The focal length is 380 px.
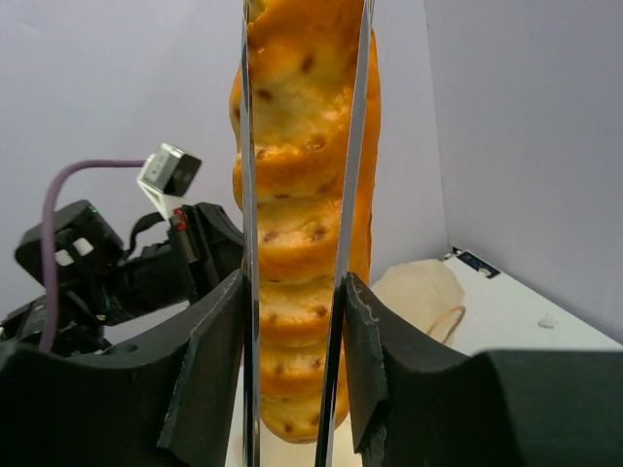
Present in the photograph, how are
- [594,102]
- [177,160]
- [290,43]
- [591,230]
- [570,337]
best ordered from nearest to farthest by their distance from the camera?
[290,43]
[177,160]
[594,102]
[591,230]
[570,337]

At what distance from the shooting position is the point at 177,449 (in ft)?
0.239

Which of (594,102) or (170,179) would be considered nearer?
(170,179)

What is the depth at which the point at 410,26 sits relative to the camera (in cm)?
69.9

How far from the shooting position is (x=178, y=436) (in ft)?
0.230

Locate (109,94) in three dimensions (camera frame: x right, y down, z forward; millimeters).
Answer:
(-296, -212, 553)

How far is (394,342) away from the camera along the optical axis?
0.267 ft

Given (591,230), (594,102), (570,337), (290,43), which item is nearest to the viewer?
(290,43)

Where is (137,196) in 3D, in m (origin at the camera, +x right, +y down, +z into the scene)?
(-0.291, -0.072, 0.634)

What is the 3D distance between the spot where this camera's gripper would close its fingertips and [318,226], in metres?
0.059

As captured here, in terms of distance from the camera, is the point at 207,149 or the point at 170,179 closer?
the point at 170,179

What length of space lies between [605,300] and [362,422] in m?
0.739

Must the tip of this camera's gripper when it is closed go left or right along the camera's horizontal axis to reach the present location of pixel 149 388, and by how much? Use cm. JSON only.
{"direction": "left", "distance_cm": 1.8}

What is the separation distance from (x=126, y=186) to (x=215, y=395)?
60.8 centimetres

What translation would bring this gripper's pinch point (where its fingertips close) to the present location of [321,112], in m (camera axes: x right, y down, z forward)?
(0.011, -0.079, 0.037)

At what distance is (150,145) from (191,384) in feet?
1.969

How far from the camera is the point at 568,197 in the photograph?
616mm

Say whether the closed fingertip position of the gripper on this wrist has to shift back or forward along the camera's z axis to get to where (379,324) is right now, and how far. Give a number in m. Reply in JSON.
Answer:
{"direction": "back", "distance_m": 0.056}

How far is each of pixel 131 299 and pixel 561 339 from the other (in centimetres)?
69.7

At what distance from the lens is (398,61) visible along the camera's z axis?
2.356ft

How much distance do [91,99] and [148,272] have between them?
1.159 feet

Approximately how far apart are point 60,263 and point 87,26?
1.232 ft

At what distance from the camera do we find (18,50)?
493 millimetres

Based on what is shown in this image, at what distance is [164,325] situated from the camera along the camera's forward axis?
0.306 ft

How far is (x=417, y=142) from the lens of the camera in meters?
0.811

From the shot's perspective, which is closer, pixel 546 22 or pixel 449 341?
pixel 546 22

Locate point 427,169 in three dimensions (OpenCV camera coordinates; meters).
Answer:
(0.260, -0.156, 0.855)
